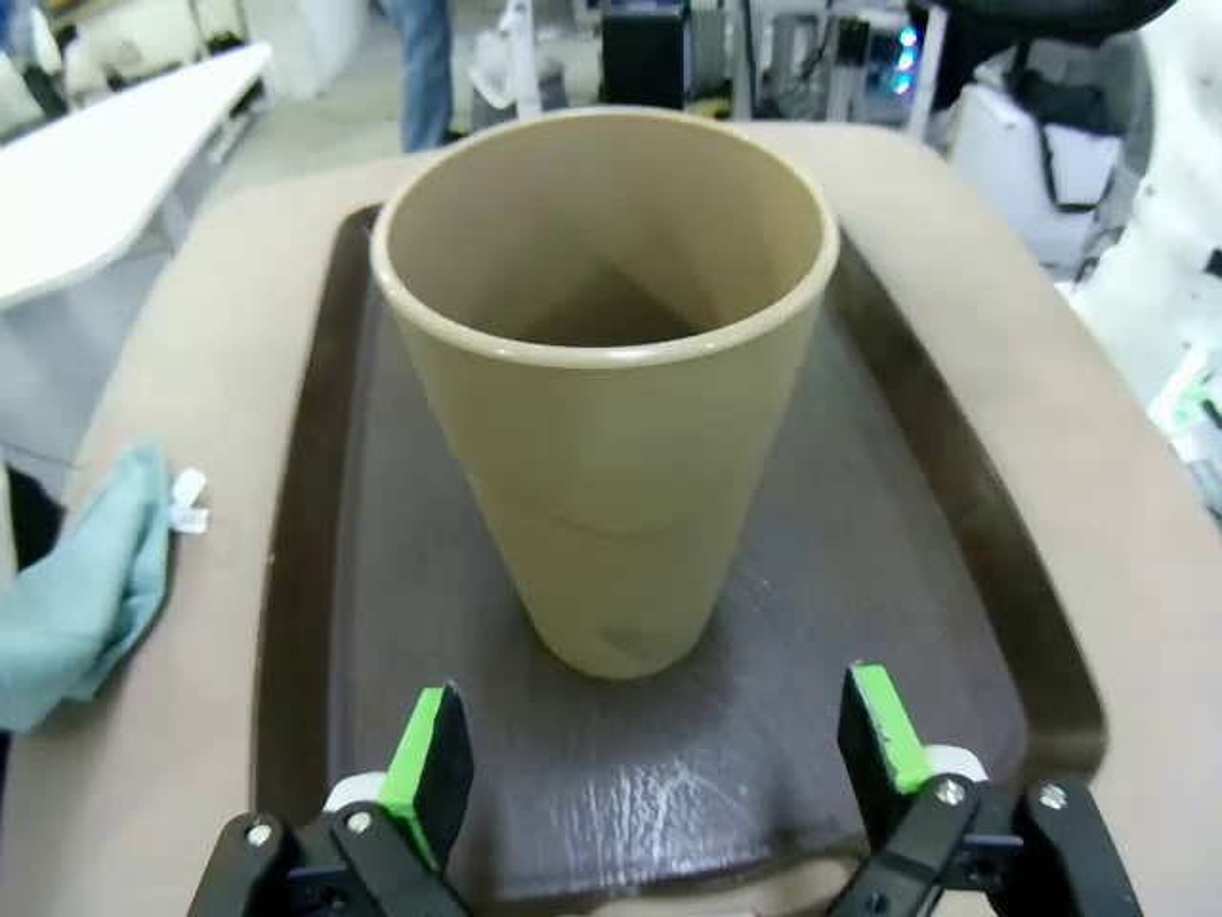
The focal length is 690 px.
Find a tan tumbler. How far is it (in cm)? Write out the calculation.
Location: (604, 276)
Endpoints: (544, 118), (736, 541)
Apparent size = √((736 - 544)² + (541 - 118)²) = 465 px
Real size ≈ 11.2 cm
Distance = focal length × real size / apparent size = 690 × 11.2 / 465 = 16.6 cm
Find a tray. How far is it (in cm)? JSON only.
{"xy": [881, 554], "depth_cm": 26.1}
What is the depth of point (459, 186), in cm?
14.1
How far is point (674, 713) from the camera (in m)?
0.225
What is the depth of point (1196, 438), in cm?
45.4
